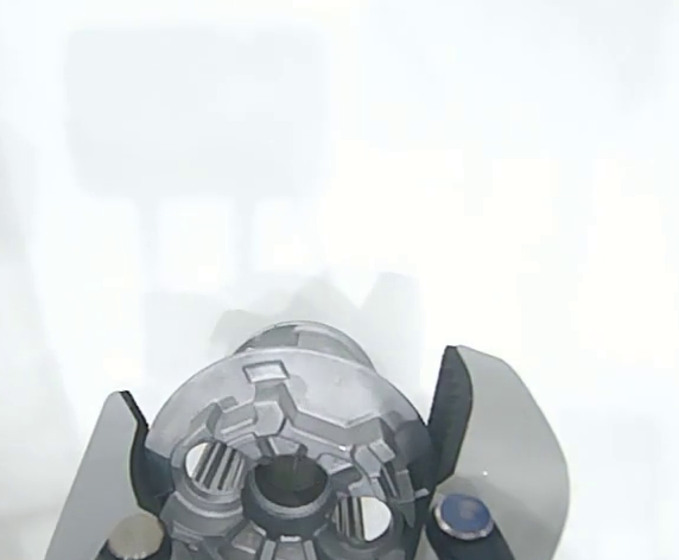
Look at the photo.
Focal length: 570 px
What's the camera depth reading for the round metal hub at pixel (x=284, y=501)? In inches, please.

4.2 in

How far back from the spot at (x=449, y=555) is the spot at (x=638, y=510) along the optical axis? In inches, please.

3.5 in

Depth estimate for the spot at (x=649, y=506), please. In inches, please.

6.5 in

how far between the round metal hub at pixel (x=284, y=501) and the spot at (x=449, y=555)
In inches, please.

1.6 in

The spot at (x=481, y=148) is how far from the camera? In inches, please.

6.1 in

